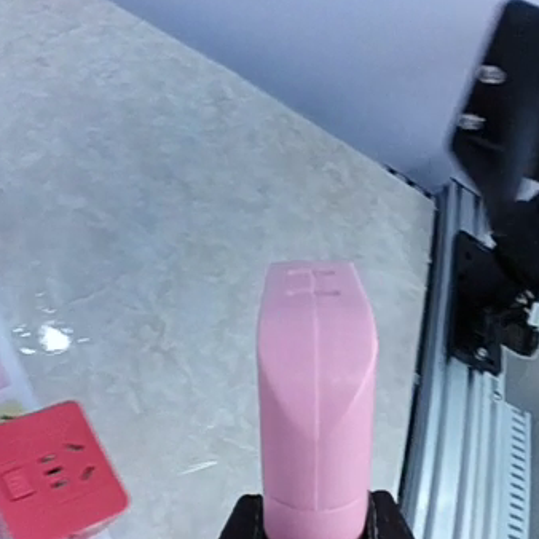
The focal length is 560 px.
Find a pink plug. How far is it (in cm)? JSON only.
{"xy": [319, 334], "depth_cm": 7.4}
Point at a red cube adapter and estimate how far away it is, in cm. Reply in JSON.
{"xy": [42, 474], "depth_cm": 21.5}
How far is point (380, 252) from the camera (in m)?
0.590
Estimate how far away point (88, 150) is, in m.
0.474
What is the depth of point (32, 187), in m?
0.417
